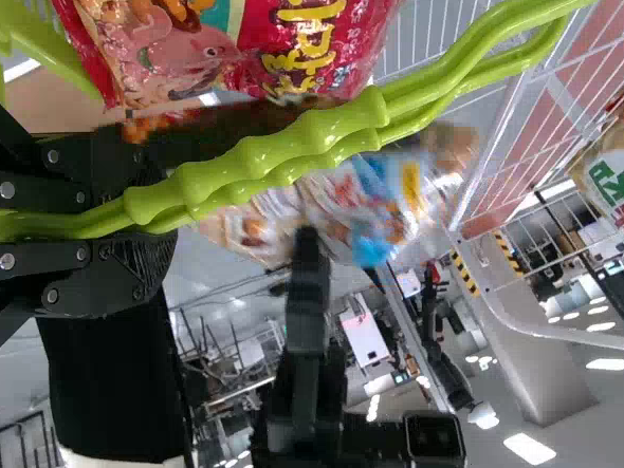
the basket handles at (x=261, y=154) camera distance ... 5 inches
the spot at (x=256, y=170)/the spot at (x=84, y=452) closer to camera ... the spot at (x=256, y=170)
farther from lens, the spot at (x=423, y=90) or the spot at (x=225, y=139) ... the spot at (x=225, y=139)
